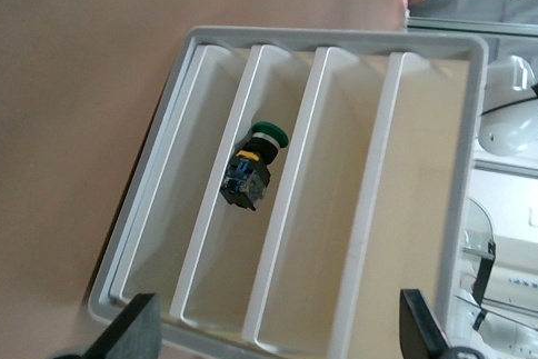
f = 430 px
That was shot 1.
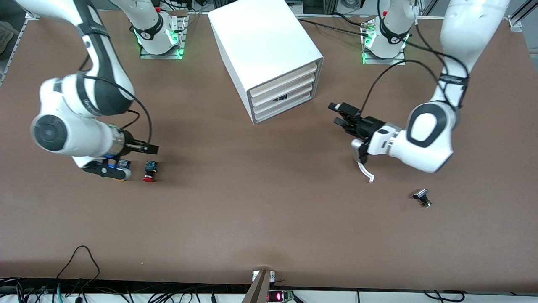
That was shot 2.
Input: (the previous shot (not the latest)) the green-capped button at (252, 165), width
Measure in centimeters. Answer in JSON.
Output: {"result_cm": 3.8}
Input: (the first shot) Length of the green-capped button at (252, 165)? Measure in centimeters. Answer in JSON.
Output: {"result_cm": 8.3}
